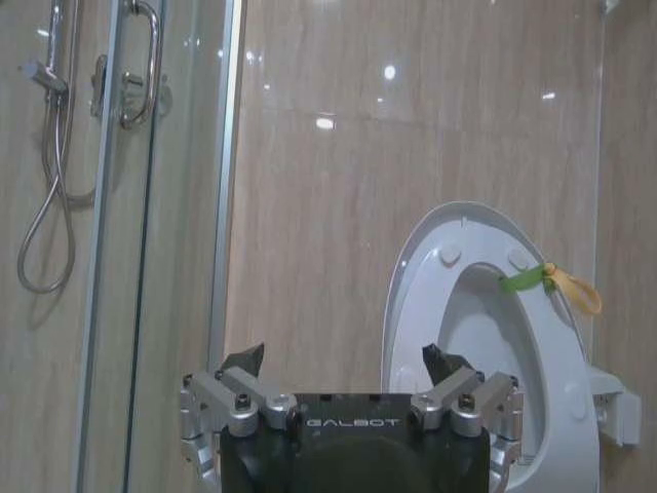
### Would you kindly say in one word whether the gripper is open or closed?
Open

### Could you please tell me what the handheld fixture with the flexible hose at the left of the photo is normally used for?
It is normally used to spray water for showering.

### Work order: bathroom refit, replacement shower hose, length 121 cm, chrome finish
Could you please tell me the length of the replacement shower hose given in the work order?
121 cm

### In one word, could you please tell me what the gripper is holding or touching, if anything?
Nothing

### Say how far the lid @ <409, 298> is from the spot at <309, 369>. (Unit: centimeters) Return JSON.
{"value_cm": 41.9}

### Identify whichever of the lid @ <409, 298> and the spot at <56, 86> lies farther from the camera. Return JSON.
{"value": "spot at <56, 86>"}

